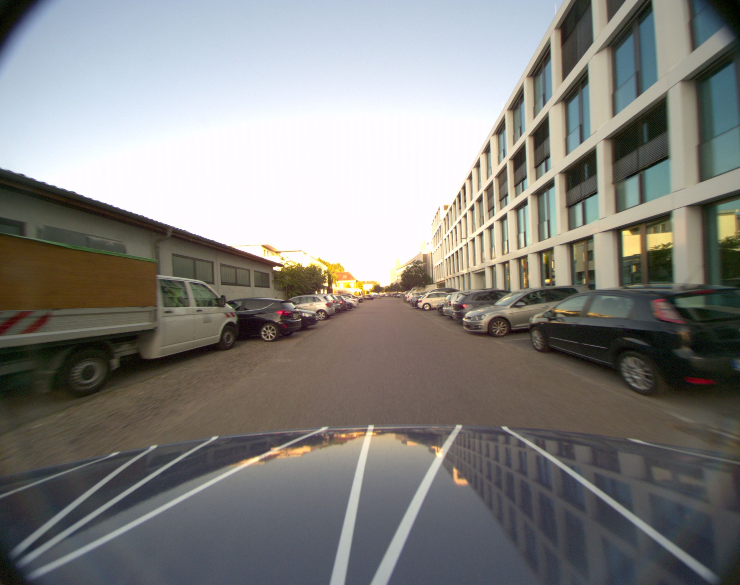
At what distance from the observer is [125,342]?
14.1 feet

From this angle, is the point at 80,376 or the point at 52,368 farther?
the point at 80,376

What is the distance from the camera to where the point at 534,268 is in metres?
15.2

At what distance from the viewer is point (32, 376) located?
3325 millimetres

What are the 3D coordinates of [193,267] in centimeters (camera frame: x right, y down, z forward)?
(-716, -113, 1045)

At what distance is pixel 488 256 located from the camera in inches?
912

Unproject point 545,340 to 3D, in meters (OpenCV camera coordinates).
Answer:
(3.89, 1.00, 5.82)

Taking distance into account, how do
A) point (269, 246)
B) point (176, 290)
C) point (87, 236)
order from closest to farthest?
point (176, 290) → point (87, 236) → point (269, 246)

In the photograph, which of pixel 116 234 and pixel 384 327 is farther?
pixel 384 327

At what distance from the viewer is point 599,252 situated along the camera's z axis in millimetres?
10084

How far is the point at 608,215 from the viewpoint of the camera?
969 centimetres

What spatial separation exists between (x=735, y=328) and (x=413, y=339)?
6.71m

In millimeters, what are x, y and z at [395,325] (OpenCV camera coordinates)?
(1201, 1505, 12996)

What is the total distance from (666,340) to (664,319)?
0.36 metres

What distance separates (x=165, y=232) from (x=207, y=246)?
2.37 m

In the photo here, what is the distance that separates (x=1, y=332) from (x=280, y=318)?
566 cm

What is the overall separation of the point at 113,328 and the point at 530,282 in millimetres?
17858

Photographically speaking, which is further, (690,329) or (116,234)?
(116,234)

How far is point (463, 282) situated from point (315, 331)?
26563 millimetres

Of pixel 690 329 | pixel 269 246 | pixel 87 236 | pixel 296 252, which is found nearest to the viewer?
pixel 690 329

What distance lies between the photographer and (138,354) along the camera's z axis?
15.9 ft

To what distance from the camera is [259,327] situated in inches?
326

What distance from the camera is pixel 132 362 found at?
5011mm
